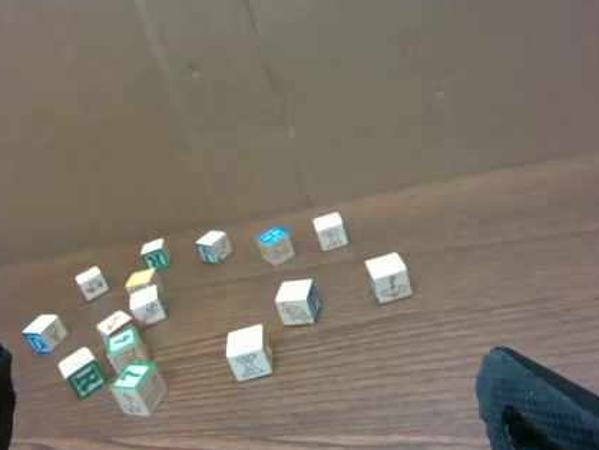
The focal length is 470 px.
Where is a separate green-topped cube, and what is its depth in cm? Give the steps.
Location: (125, 344)
Edges: (107, 358), (141, 341)
Span in pixels = √((141 - 107)² + (358 - 341)²) = 38 px
True span ≈ 3.3 cm
Depth = focal length · true span / span in pixels = 470 · 3.3 / 38 = 40.8 cm
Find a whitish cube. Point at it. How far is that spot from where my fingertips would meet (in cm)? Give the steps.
Where the fingertips would meet: pixel (255, 369), depth ≈ 9.5 cm
Whitish cube: pixel (250, 353), depth ≈ 36.5 cm
Ahead = object depth - fingertip depth = 36.5 - 9.5 = 27.0 cm
Right of the fingertips ≈ -0.5 cm
Down from the fingertips ≈ 8.7 cm
Total distance = √(ahead² + right² + down²) = √(27.0² + (-0.5)² + 8.7²) = 28.4 cm
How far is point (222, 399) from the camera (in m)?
0.370
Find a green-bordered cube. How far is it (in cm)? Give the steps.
Location: (138, 387)
Edges: (122, 408), (158, 371)
Span in pixels = √((158 - 122)² + (408 - 371)²) = 52 px
True span ≈ 4.1 cm
Depth = focal length · true span / span in pixels = 470 · 4.1 / 52 = 37.1 cm
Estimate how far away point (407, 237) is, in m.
0.494
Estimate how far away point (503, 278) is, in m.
0.386
